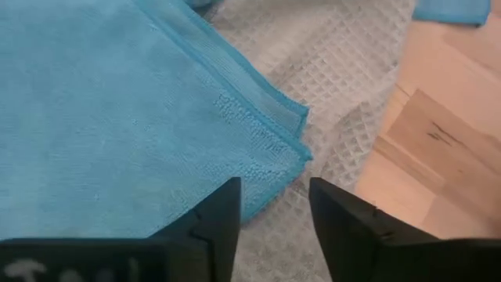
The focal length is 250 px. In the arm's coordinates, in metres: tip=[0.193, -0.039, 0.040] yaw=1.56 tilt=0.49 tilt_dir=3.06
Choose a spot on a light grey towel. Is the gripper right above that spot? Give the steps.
Light grey towel: at (353, 86)
Spot straight below the gripper: (269, 184)
Error right in the picture ≈ 0.060 m
Error up in the picture ≈ 0.064 m
Picture right, in the arm's axes = (cos(yaw), sin(yaw)) = (cos(1.56), sin(1.56)) = (0.011, 1.000)
Picture up, in the arm's axes = (-sin(yaw), cos(yaw)) = (-1.000, 0.011)
Move = error right × picture right + error up × picture up = 0.060 × (0.011, 1.000) + 0.064 × (-1.000, 0.011) = (-0.063, 0.061) m
Goal = tip + move = (0.193, -0.039) + (-0.063, 0.061) = (0.130, 0.022) m
Distance to move = √((-0.063)² + 0.061²) = 0.088 m
Lined up (within 0.02 m)? 0.088 ≥ 0.02, so no
